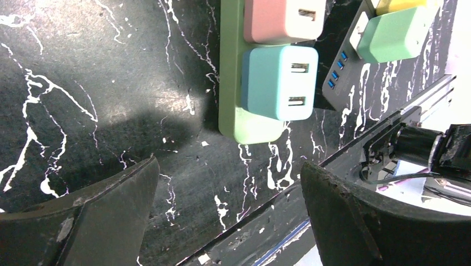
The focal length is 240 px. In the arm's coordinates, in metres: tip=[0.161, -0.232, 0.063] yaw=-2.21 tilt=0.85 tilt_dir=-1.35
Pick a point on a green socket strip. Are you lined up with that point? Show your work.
Green socket strip: at (252, 128)
Where the gripper would land if lowered vertically: (188, 143)
Error right in the image: about 0.036 m
Error up in the image: about 0.014 m
Image right, in the arm's axes = (cos(yaw), sin(yaw)) = (cos(-2.21), sin(-2.21)) = (-0.597, -0.803)
Image up, in the arm's axes = (-sin(yaw), cos(yaw)) = (0.803, -0.597)
Move = error right * image right + error up * image up = 0.036 * (-0.597, -0.803) + 0.014 * (0.803, -0.597) = (-0.010, -0.037) m
Target = tip + move = (0.161, -0.232) + (-0.010, -0.037) = (0.151, -0.269) m
Length of the move = sqrt((-0.010)^2 + (-0.037)^2) = 0.038 m
Lined up (within 0.02 m)? 0.038 >= 0.02, so no
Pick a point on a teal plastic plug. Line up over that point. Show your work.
Teal plastic plug: at (279, 66)
Where the gripper would land if lowered vertically: (188, 143)
Error right in the image: about 0.017 m
Error up in the image: about 0.059 m
Image right, in the arm's axes = (cos(yaw), sin(yaw)) = (cos(-2.21), sin(-2.21)) = (-0.597, -0.803)
Image up, in the arm's axes = (-sin(yaw), cos(yaw)) = (0.803, -0.597)
Move = error right * image right + error up * image up = 0.017 * (-0.597, -0.803) + 0.059 * (0.803, -0.597) = (0.037, -0.049) m
Target = tip + move = (0.161, -0.232) + (0.037, -0.049) = (0.198, -0.281) m
Length of the move = sqrt(0.037^2 + (-0.049)^2) = 0.061 m
Lined up already (within 0.02 m)? 0.061 >= 0.02, so no
